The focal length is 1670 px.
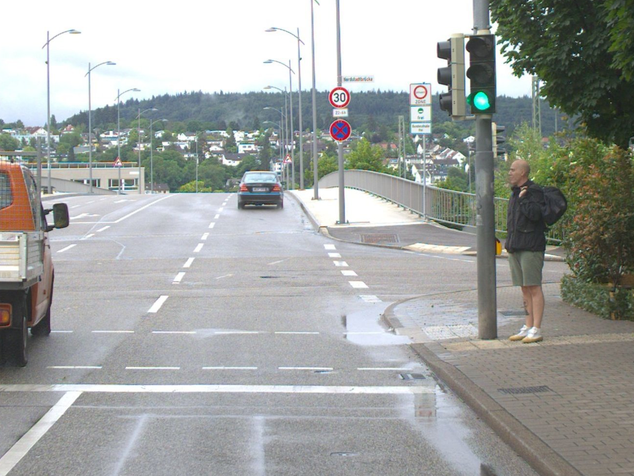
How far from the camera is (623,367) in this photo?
14182 millimetres

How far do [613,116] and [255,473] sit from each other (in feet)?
46.1

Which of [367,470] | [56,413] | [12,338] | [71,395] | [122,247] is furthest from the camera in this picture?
[122,247]

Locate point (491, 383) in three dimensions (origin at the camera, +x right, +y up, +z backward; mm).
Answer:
(1391, -1145, -13315)

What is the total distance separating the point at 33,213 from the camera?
52.7 ft

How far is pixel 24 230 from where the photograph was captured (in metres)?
16.0

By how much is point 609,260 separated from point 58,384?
26.5 ft

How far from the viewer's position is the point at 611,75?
2191 centimetres

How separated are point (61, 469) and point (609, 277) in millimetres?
12152

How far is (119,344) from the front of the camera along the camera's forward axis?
17553 mm

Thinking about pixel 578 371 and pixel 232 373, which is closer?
pixel 578 371

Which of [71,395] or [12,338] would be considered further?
[12,338]

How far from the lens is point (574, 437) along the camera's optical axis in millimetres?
10307

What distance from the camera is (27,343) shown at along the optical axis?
14655mm

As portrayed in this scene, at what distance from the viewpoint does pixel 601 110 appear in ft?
73.0

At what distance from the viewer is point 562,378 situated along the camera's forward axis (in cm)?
1355

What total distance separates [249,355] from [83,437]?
5.64 meters

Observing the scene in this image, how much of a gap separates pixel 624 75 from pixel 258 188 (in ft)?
129

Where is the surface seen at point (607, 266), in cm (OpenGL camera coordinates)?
(358, -34, -2060)

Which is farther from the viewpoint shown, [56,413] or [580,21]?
[580,21]

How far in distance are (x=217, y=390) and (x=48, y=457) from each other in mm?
3860

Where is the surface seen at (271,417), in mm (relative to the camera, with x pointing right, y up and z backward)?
(-326, -1274, -11968)

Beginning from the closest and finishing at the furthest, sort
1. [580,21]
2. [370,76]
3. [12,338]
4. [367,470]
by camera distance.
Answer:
1. [367,470]
2. [12,338]
3. [580,21]
4. [370,76]
